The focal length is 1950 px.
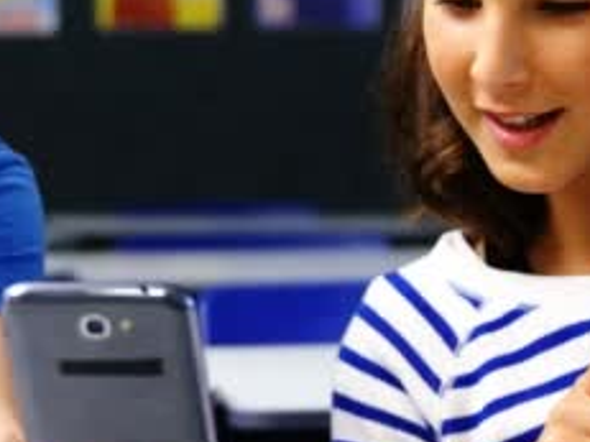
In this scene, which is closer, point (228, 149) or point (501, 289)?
point (501, 289)

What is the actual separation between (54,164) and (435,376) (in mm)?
4103

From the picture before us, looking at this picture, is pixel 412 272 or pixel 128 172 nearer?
pixel 412 272

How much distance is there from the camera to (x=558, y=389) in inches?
68.9

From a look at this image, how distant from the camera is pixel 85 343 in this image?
3.72ft

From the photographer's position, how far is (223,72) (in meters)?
5.95

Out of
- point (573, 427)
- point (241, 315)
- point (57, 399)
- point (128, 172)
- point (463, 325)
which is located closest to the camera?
point (57, 399)

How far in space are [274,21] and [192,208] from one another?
25.1 inches

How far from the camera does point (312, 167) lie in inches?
232

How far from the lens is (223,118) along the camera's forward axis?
5904 millimetres

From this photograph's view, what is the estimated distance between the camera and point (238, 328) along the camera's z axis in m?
3.78

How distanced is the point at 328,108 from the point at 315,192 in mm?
264

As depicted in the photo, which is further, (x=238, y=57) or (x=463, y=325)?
(x=238, y=57)

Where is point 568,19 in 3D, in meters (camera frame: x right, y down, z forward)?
(0.22, -0.16, 1.60)

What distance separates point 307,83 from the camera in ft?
19.5

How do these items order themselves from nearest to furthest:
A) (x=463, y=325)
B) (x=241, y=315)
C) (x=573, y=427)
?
(x=573, y=427) → (x=463, y=325) → (x=241, y=315)

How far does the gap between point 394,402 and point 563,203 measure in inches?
9.7

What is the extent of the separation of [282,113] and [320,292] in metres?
2.12

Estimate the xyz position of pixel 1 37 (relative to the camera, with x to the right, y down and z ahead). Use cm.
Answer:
(-89, -55, 583)

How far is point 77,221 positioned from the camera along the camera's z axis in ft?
19.0

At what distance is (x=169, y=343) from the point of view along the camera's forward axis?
1.12 metres

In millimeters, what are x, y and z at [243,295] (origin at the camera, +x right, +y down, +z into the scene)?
(-100, 145, 3814)

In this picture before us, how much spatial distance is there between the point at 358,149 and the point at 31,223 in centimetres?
426
